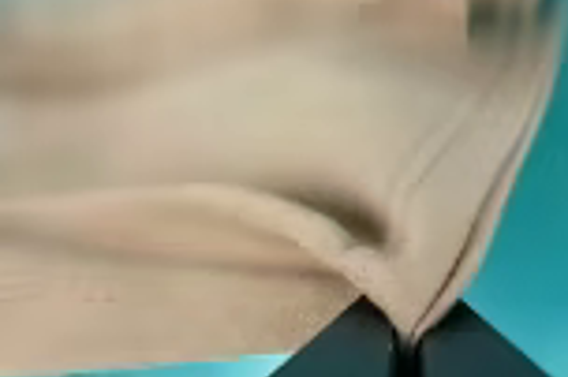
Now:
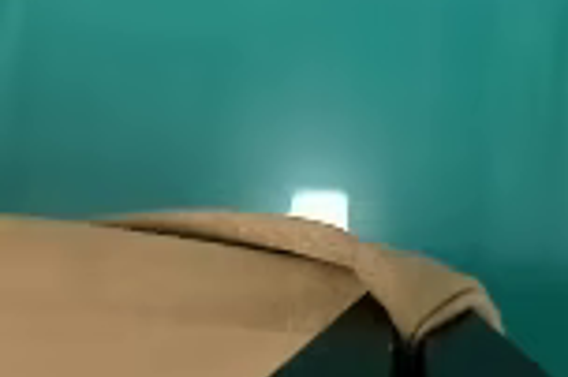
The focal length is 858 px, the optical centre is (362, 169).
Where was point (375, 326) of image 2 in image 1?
on the gripper
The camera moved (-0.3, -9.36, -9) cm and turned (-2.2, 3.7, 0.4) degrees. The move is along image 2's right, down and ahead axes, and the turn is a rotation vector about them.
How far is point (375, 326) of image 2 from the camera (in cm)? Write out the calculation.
Same point in image 1: it moves with the camera, so can't triangulate
Estimated depth ≈ 14.6 cm
